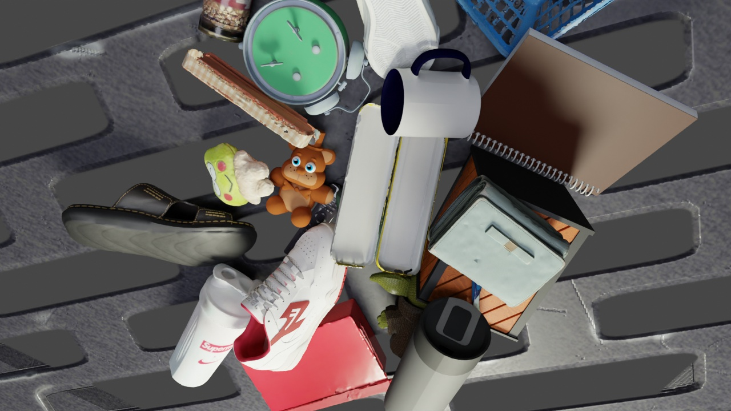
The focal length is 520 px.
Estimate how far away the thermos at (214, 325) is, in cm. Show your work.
Edge pixels: (239, 271), (187, 387)
True span parallel to the image plane ≈ 19.9 cm
Span in pixels = √((239 - 187)² + (387 - 271)²) = 127 px
Depth = focal length · true span / span in pixels = 520 · 19.9 / 127 = 81.5 cm
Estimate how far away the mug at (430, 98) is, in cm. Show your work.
Edge pixels: (380, 97), (481, 97)
True span parallel to the image plane ≈ 11.9 cm
Span in pixels = 481 - 380 = 101 px
Depth = focal length · true span / span in pixels = 520 · 11.9 / 101 = 61.3 cm
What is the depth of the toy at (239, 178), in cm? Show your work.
Edge pixels: (207, 170), (269, 170)
True span parallel to the image plane ≈ 8.5 cm
Span in pixels = 269 - 207 = 62 px
Depth = focal length · true span / span in pixels = 520 · 8.5 / 62 = 71.3 cm
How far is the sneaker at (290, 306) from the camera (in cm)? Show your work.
Edge pixels: (330, 224), (243, 365)
True span parallel to the image plane ≈ 22.9 cm
Span in pixels = √((330 - 243)² + (365 - 224)²) = 166 px
Depth = focal length · true span / span in pixels = 520 · 22.9 / 166 = 71.7 cm
